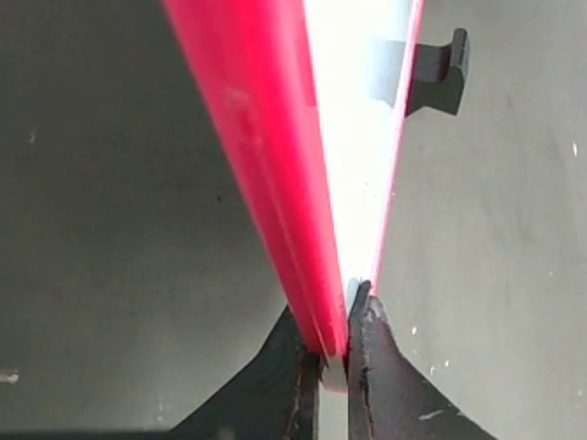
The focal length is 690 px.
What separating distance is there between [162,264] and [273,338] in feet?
0.18

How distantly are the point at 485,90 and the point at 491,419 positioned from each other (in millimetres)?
128

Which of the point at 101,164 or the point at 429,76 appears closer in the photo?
the point at 101,164

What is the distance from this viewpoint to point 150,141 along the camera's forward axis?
16.5cm

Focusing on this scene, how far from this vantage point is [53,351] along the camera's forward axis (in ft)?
0.47

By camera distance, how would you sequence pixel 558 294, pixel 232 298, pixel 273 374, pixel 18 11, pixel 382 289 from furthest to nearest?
1. pixel 558 294
2. pixel 382 289
3. pixel 232 298
4. pixel 18 11
5. pixel 273 374

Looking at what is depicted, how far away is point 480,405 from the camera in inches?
9.66

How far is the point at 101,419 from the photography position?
0.15m

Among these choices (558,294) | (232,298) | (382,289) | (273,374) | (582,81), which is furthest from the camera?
(582,81)

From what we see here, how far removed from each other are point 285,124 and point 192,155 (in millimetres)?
110

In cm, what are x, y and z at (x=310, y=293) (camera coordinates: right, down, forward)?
(0.2, 1.0, 9.3)

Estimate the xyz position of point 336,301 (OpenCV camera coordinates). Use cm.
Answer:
(0.6, 1.2, 9.9)

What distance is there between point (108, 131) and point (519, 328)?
184 mm

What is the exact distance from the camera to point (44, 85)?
0.489ft

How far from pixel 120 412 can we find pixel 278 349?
5.9cm

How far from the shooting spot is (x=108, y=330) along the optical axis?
15.2cm

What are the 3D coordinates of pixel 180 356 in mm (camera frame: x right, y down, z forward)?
(-27, 32, 164)

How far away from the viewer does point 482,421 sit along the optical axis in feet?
0.80

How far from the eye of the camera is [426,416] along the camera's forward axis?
8.3 cm

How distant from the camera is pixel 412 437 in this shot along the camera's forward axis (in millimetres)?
75

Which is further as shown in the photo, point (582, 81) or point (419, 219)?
point (582, 81)

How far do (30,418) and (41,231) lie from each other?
0.04 meters
